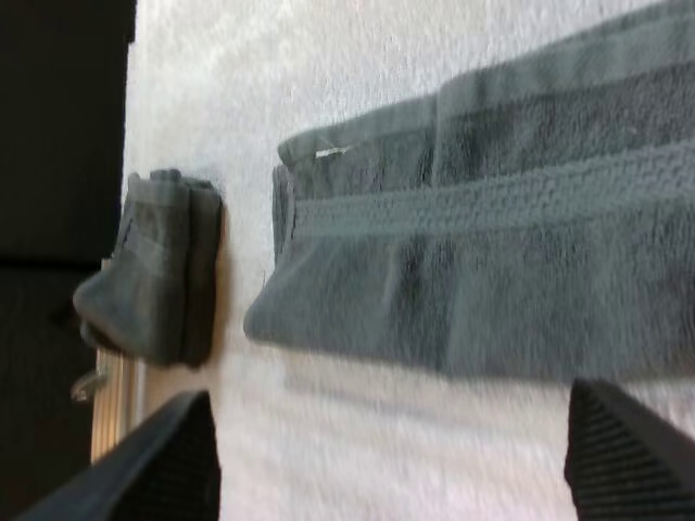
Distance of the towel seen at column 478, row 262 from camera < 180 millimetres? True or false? False.
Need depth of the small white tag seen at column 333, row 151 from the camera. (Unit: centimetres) Approx. 39.7 centimetres.
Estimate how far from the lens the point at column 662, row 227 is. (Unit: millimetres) Approx. 239 millimetres.
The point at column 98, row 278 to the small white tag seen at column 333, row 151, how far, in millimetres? Approx. 282 millimetres.
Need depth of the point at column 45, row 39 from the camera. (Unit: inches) Approx. 42.7 inches.
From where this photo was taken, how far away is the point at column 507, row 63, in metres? Approx. 0.296 metres.
